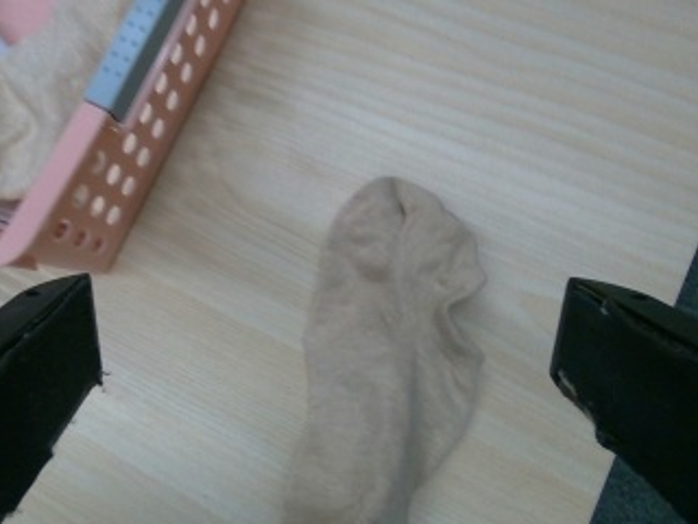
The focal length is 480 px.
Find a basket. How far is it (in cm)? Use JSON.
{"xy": [97, 173], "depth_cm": 18.6}
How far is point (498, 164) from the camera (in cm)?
21.9
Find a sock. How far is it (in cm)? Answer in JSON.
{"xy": [393, 350], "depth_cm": 21.1}
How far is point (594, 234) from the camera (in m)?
0.208
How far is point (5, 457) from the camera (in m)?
0.064
